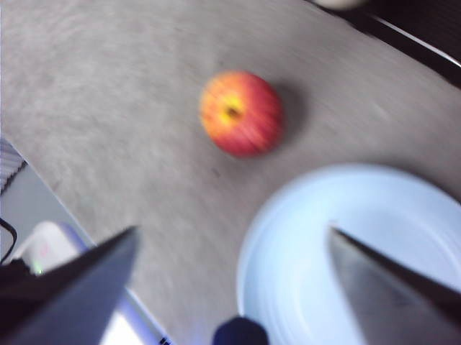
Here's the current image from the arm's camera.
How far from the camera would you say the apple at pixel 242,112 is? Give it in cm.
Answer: roughly 28.2 cm
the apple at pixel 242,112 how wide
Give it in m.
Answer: roughly 0.077 m
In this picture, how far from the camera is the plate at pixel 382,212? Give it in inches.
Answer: roughly 10.7 in
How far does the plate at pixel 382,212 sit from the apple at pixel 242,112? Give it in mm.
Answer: roughly 145 mm
